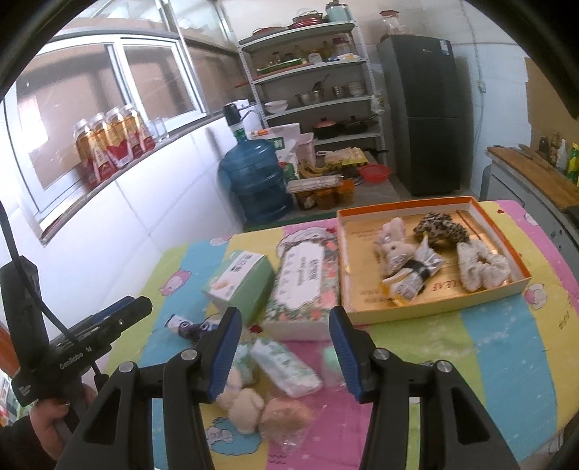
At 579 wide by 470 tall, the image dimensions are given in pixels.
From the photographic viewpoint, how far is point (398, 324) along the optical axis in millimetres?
244

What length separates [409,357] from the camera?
0.685 ft

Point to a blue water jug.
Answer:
(253, 181)

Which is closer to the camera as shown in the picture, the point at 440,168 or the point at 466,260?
the point at 466,260

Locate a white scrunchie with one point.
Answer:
(478, 268)

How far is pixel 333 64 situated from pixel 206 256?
72.48 inches

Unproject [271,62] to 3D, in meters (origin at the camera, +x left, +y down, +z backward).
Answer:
(0.145, -1.755, -1.475)

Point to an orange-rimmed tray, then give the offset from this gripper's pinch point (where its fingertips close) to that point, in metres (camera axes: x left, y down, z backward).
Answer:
(434, 304), offset (-0.175, 0.025, -0.088)

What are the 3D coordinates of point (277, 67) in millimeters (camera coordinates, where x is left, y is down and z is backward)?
(76, -1527, -1350)

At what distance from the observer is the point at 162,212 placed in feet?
1.973

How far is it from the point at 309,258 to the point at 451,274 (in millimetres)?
216

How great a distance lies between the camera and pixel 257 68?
5.174 feet

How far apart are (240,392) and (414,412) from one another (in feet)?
0.630

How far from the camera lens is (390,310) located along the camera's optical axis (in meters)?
0.233

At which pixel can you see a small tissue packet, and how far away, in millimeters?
(286, 365), 202 millimeters

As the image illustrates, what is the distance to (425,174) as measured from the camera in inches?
63.56

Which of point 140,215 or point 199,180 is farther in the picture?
point 199,180

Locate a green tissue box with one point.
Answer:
(239, 286)

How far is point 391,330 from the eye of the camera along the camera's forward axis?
0.796ft

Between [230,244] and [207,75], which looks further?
[207,75]

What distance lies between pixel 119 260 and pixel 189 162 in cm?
48.7

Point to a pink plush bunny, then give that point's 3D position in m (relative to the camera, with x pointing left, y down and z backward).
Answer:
(393, 246), at (-0.148, -0.009, -0.285)

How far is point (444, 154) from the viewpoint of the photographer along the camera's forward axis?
4.747ft
